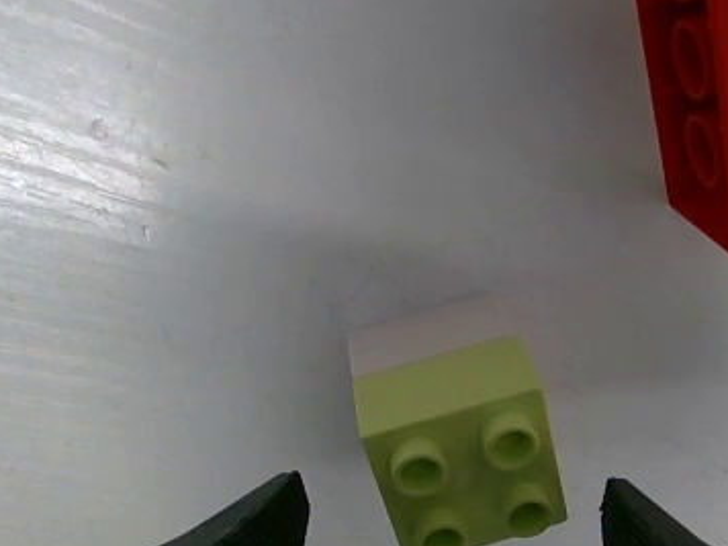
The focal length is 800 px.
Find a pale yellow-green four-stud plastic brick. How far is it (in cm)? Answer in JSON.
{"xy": [461, 446], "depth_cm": 13.5}
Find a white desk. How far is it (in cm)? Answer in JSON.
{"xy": [76, 205], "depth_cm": 14.0}
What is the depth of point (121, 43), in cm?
12.9
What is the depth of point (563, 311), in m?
0.170
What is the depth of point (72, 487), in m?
0.169
